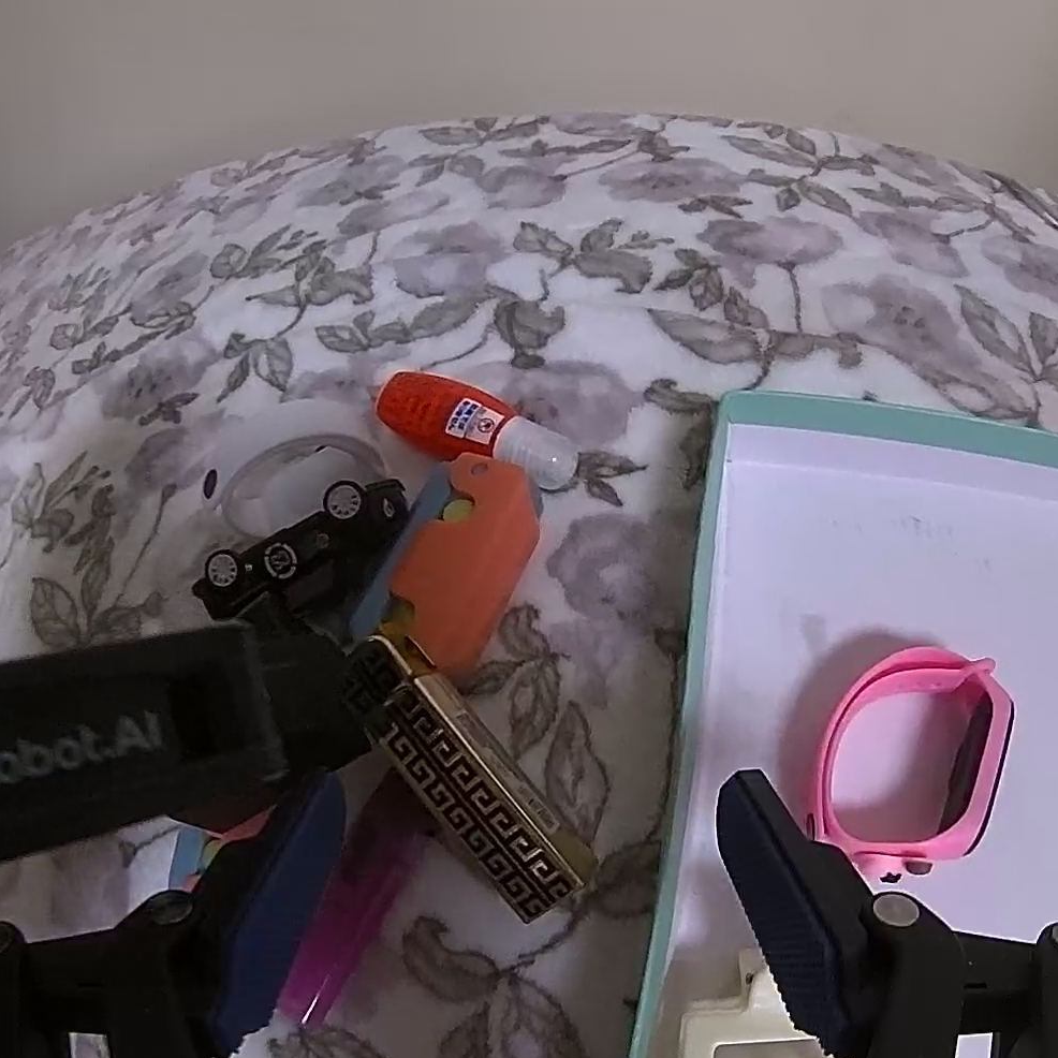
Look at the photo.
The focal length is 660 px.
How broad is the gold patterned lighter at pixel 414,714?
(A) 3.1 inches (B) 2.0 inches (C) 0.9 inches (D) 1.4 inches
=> (C)
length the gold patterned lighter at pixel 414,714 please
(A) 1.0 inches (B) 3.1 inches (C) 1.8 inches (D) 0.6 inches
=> (B)
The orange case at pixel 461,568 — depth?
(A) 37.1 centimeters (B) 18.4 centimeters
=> (B)
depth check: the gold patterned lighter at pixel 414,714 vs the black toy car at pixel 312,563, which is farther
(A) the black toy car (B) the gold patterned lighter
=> (A)
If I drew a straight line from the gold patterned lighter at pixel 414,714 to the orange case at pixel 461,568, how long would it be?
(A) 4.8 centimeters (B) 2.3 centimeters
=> (A)
